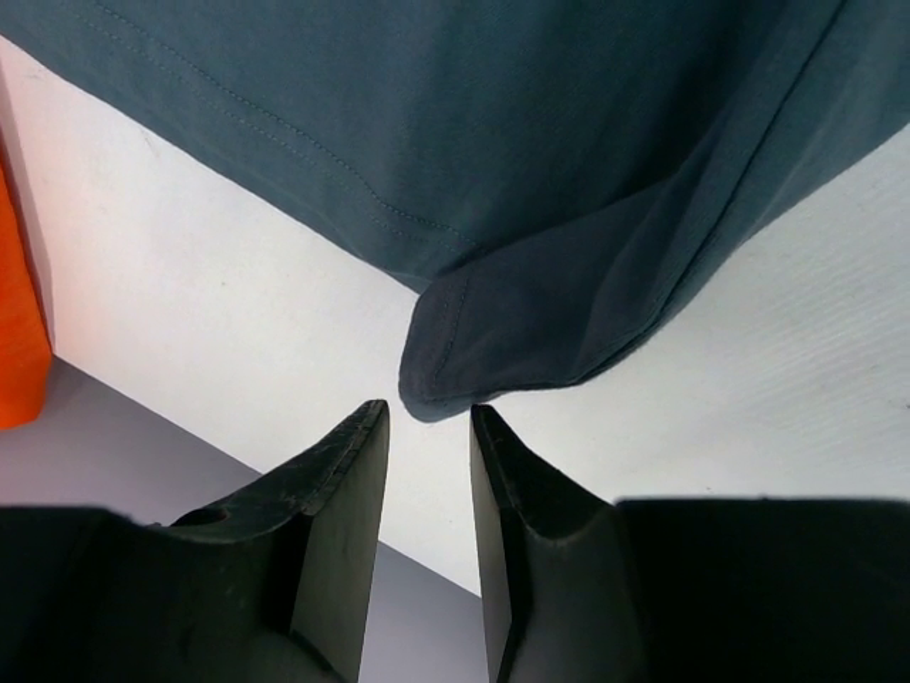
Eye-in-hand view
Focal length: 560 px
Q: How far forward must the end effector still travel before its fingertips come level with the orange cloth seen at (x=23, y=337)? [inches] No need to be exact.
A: 4
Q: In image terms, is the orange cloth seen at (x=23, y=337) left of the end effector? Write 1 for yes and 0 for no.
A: 1
